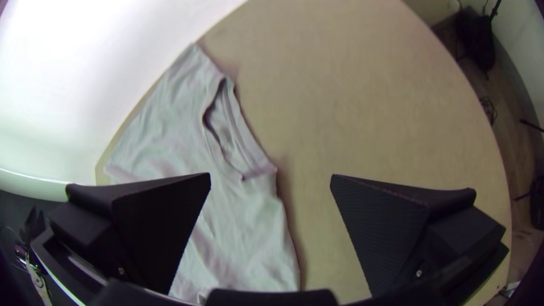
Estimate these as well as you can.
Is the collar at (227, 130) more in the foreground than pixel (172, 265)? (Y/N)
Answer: N
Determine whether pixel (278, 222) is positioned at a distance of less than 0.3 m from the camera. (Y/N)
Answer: Y
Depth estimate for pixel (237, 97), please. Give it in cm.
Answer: Approximately 30.9 cm.
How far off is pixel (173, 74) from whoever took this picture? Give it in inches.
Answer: 16.3 in or so.
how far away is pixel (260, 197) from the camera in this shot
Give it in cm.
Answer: It's about 25.9 cm away.
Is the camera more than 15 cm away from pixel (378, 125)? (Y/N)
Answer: Y
